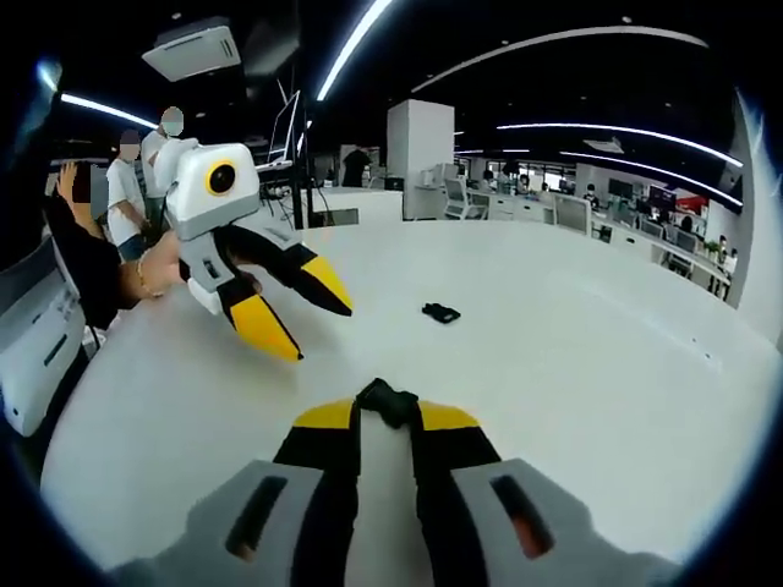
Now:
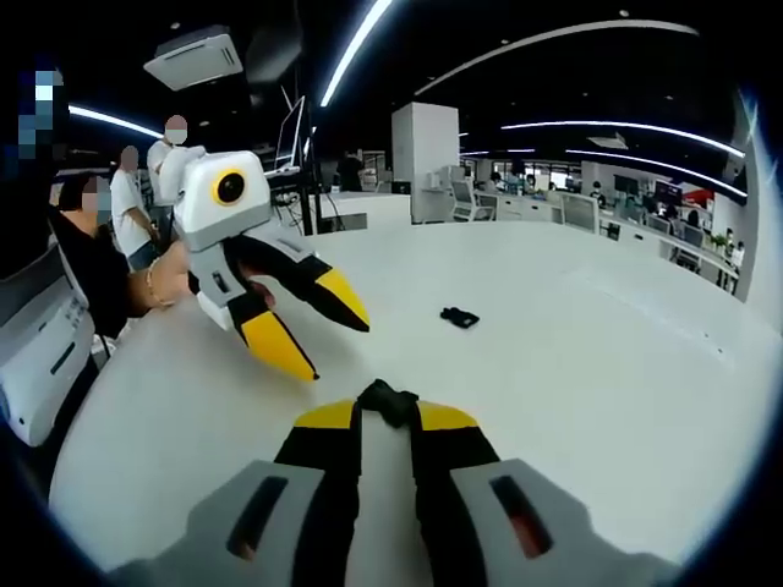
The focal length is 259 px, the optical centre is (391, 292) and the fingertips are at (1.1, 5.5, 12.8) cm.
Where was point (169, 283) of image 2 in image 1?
[160, 273]
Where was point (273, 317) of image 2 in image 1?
[260, 300]
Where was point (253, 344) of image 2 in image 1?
[241, 327]
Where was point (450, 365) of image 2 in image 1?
[433, 358]
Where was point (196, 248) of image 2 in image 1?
[187, 237]
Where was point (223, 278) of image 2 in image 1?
[213, 264]
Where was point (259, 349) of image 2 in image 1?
[247, 332]
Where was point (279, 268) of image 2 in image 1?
[267, 257]
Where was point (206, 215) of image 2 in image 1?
[198, 205]
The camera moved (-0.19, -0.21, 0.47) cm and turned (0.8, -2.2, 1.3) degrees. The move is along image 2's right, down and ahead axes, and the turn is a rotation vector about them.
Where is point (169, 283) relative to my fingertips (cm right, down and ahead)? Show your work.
Match in image 1: (160, 273)
Lens distortion: too large to triangulate
Estimated depth ≈ 18.7 cm
Right of the camera ≈ -22.2 cm
Down from the camera ≈ -1.0 cm
From the fingertips = (right, down, depth) − fingertips = (-22.2, -1.0, 18.7) − (1.1, 5.5, 12.8) = (-23.3, -6.5, 5.9) cm
Between the fingers? no
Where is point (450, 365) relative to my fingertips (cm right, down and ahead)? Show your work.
Match in image 1: (433, 358)
Lens distortion: small
Without the rotation = (433, 358) rotated by (-0.8, 2.2, -1.3) degrees = (445, 361)
Shift in x = 445 − 450 = -5 px, too small to triangulate
Estimated depth ≈ 17.1 cm
Right of the camera ≈ 4.1 cm
Down from the camera ≈ 5.0 cm
From the fingertips = (right, down, depth) − fingertips = (4.1, 5.0, 17.1) − (1.1, 5.5, 12.8) = (3.0, -0.5, 4.3) cm
Between the fingers? no
